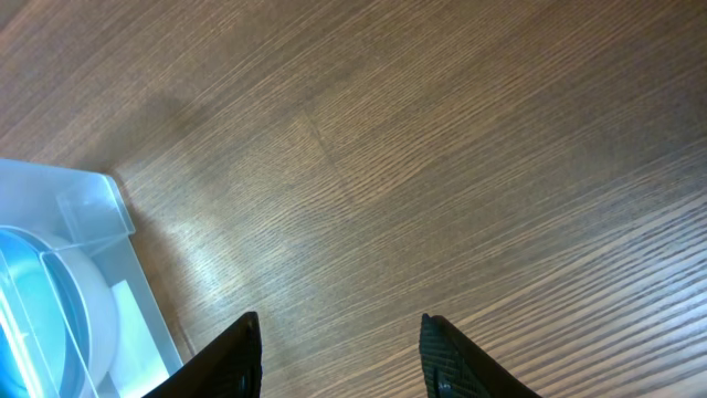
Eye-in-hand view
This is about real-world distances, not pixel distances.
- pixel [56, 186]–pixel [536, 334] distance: 0.438 meters
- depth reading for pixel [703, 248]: 0.248 meters
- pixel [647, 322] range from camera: 0.257 meters
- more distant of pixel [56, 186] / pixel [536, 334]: pixel [56, 186]
